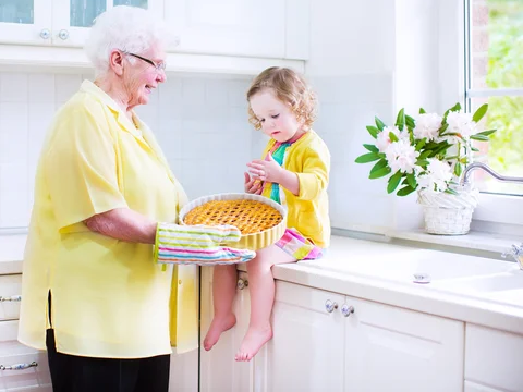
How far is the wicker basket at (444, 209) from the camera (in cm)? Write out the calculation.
Endpoints: (417, 200), (478, 200)
Actual size ≈ 18.6 cm
Size in pixels = 478 - 417 = 61 px
Focal length ≈ 810 px
Distance = focal length * actual size / size in pixels = 810 * 18.6 / 61 = 247.0 cm
